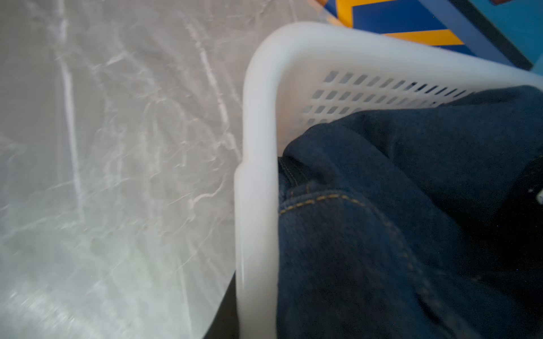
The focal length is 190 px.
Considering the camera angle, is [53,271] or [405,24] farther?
[405,24]

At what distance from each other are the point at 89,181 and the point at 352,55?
21.4 cm

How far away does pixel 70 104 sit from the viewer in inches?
6.43

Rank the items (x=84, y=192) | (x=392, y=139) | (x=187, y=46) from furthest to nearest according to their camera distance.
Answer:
(x=187, y=46)
(x=84, y=192)
(x=392, y=139)

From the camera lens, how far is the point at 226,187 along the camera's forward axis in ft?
0.609

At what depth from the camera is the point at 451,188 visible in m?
0.114

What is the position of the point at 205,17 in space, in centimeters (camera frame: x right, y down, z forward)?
(-6.5, -14.9, 20.6)

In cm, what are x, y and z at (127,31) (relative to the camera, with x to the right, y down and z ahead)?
(-13.3, -12.0, 18.4)

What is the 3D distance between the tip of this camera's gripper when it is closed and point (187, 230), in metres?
0.104

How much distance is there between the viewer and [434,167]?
0.121 meters

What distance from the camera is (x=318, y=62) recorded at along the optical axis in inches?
3.98

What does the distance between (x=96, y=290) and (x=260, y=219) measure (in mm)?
171

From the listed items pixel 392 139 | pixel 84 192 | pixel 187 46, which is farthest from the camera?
pixel 187 46

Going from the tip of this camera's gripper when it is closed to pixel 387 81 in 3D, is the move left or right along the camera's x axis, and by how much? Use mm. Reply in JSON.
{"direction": "right", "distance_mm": 80}

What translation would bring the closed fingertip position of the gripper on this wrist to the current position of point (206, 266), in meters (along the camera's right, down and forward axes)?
(-0.052, 0.036, 0.077)

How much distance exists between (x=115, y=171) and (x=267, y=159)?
0.158 meters

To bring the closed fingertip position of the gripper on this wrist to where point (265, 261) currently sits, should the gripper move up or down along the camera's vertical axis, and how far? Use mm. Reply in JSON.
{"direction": "up", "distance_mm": 18}

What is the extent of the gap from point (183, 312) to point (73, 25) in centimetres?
25.9

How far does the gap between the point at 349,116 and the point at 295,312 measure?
0.401 feet

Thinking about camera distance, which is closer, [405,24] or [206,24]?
[206,24]

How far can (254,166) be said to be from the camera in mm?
72

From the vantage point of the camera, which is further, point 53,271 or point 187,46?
point 187,46

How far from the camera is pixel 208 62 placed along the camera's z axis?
0.655ft

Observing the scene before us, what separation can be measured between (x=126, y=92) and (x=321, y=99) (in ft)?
0.570

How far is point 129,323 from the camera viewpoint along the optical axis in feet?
0.498

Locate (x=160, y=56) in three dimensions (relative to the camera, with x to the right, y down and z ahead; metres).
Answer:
(-0.103, -0.099, 0.188)

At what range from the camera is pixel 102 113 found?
0.168m
